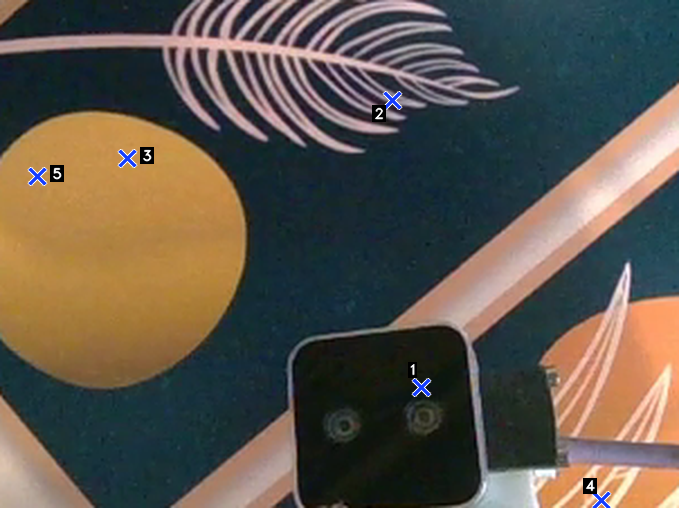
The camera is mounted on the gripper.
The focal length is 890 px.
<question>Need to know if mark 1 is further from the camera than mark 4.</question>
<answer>No.</answer>
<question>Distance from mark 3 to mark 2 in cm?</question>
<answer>17.3cm.</answer>
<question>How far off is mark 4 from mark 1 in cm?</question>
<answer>41.6cm.</answer>
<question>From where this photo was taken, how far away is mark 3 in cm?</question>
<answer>57.1cm.</answer>
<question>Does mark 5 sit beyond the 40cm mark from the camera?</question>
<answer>Yes.</answer>
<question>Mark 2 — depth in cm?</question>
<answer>57.2cm.</answer>
